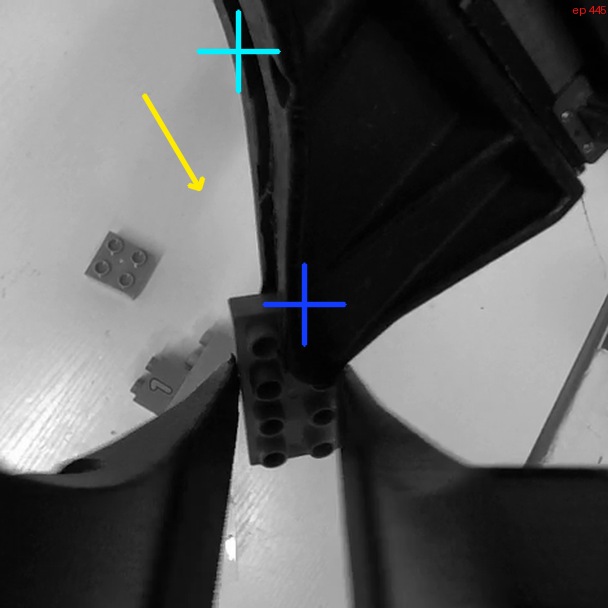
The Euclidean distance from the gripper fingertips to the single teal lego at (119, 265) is 8.0 in.
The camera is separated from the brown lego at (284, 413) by 5.8 in.
